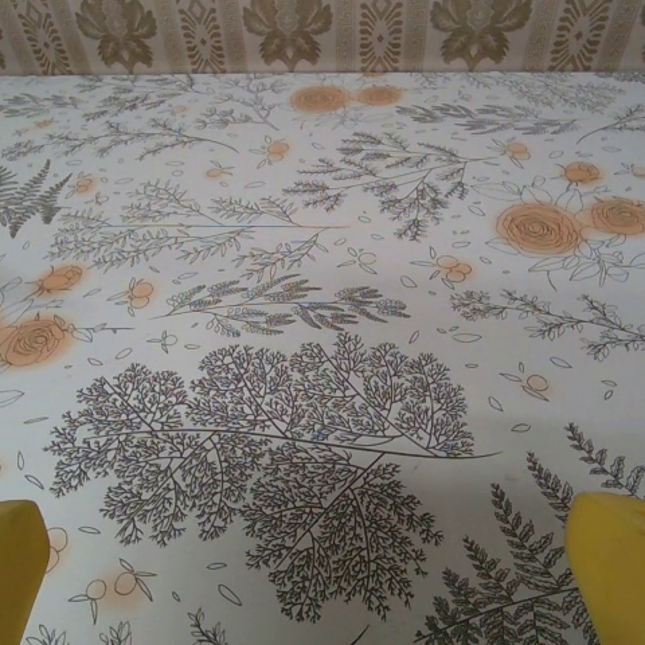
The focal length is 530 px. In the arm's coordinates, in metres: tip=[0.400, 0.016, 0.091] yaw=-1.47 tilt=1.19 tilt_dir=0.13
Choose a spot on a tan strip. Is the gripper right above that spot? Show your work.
Tan strip: pixel (621, 27)
Going straight down, the gripper lands at: (327, 630)
Offset right in the picture ≈ 0.223 m
Offset up in the picture ≈ 0.359 m
Picture right, in the arm's axes = (cos(yaw), sin(yaw)) = (cos(-1.47), sin(-1.47)) = (0.101, -0.995)
Picture up, in the arm's axes = (-sin(yaw), cos(yaw)) = (0.995, 0.101)
Move = offset right × picture right + offset up × picture up = 0.223 × (0.101, -0.995) + 0.359 × (0.995, 0.101) = (0.380, -0.186) m
Goal = tip + move = (0.400, 0.016) + (0.380, -0.186) = (0.780, -0.170) m
Length of the move = √(0.380² + (-0.186)²) = 0.423 m
Lined up (within 0.02 m)? 0.423 ≥ 0.02, so no
